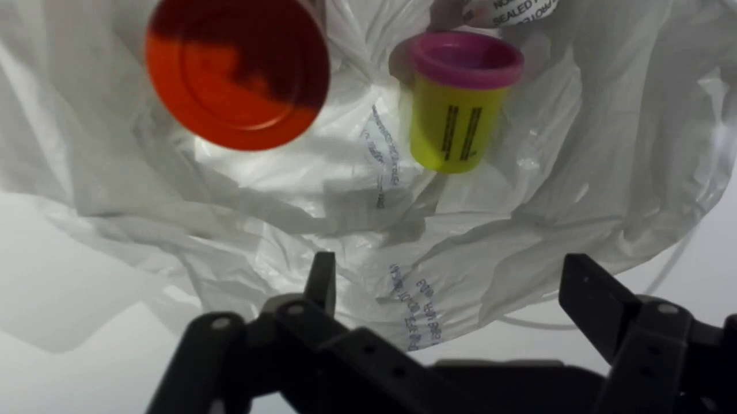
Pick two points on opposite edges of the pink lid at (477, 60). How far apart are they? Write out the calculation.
Actual size ~ 4.8 cm
Endpoints: (411, 56), (523, 64)
Size in pixels = sqrt((523 - 411)**2 + (64 - 56)**2) = 112 px
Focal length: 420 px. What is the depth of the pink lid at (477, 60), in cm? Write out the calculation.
Distance from the camera = focal length * actual size / size in pixels = 420 * 4.8 / 112 = 18.0 cm
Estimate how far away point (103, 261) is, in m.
0.253
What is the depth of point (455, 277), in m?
0.252
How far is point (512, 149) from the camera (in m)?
0.223
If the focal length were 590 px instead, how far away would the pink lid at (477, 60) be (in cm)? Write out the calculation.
Distance from the camera = focal length * actual size / size in pixels = 590 * 4.8 / 112 = 25.3 cm
